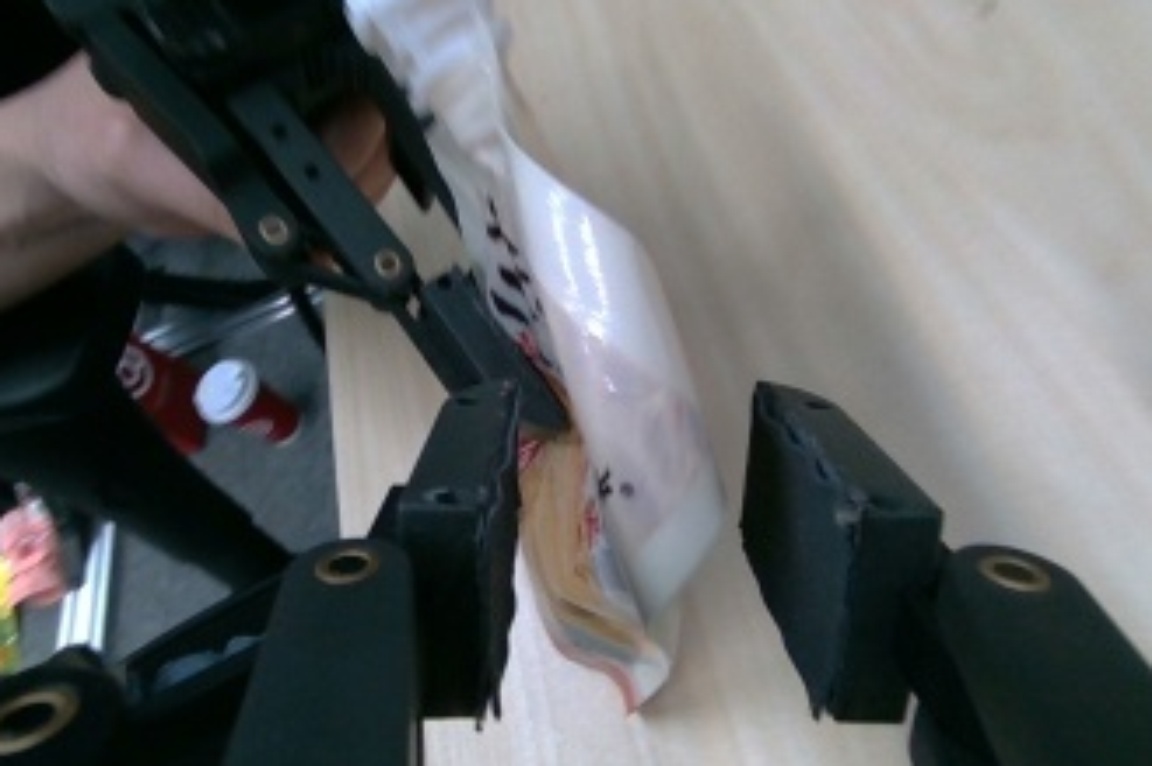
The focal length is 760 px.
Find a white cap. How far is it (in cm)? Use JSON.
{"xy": [229, 386], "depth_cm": 103.9}
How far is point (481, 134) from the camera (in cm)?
15.0
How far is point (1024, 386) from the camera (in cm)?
19.8
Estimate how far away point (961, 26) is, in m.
0.254
